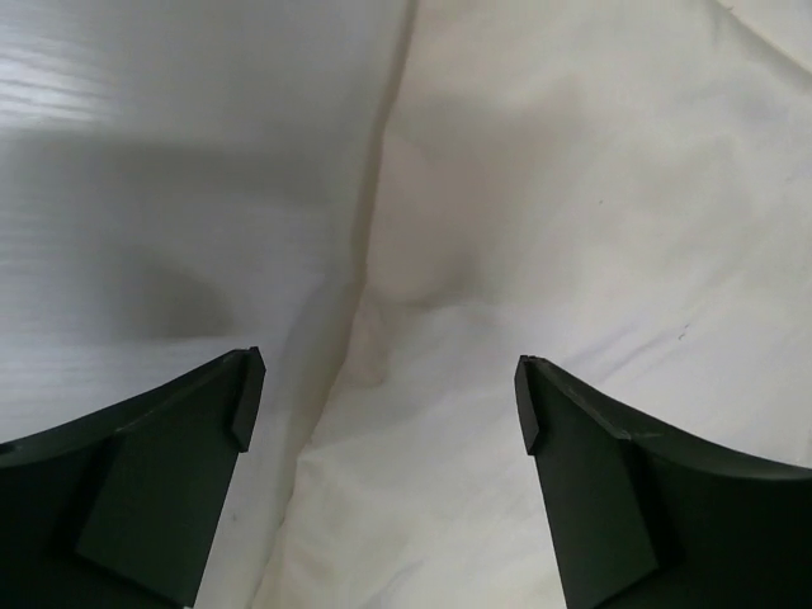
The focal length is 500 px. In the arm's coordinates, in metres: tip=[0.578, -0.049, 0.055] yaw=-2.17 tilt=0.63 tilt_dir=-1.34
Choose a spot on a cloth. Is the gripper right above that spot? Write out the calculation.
Cloth: at (593, 208)
Going straight down, the gripper lands at: (358, 332)
Offset right in the image ≈ 0.094 m
Offset up in the image ≈ 0.034 m
Image right, in the arm's axes = (cos(yaw), sin(yaw)) = (cos(-2.17), sin(-2.17)) = (-0.564, -0.826)
Image up, in the arm's axes = (-sin(yaw), cos(yaw)) = (0.826, -0.564)
Move = offset right × image right + offset up × image up = 0.094 × (-0.564, -0.826) + 0.034 × (0.826, -0.564) = (-0.025, -0.097) m
Goal = tip + move = (0.578, -0.049) + (-0.025, -0.097) = (0.553, -0.146) m
Distance to move = √((-0.025)² + (-0.097)²) = 0.100 m
Lined up (within 0.02 m)? 0.100 ≥ 0.02, so no
